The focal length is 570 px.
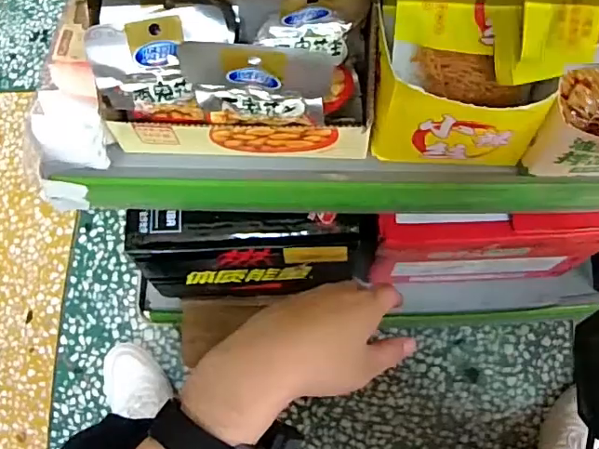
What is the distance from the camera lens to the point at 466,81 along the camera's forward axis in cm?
35.5

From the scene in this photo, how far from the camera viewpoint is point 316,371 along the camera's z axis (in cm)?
32.5

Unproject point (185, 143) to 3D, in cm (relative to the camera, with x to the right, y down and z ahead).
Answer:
(-8.3, -5.8, 41.1)

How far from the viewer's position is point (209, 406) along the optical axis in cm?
29.9

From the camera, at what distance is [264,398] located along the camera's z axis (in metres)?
0.305

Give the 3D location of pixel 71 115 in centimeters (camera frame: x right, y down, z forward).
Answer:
(-16.7, -7.6, 39.1)

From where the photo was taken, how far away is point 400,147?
15.78 inches

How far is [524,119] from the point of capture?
339 millimetres

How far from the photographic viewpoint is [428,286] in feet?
2.331

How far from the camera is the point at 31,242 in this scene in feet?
2.964

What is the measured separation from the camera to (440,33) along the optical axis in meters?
0.330
